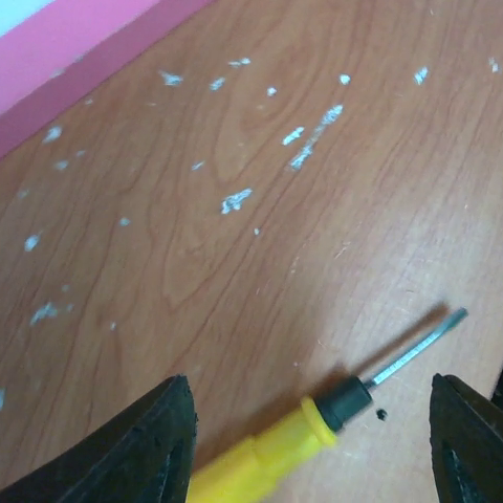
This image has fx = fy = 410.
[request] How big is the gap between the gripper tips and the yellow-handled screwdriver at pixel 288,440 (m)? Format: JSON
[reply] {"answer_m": 0.065}
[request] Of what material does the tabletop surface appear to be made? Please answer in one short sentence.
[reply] The surface appears to be wood or a wood-grain laminate.
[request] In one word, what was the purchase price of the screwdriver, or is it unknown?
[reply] Unknown
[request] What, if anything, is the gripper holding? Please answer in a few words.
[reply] Nothing appears to be held
